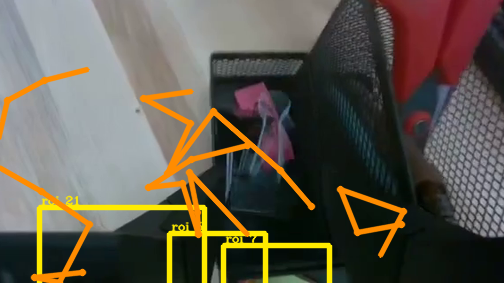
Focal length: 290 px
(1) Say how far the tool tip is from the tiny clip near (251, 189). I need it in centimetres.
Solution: 5.5
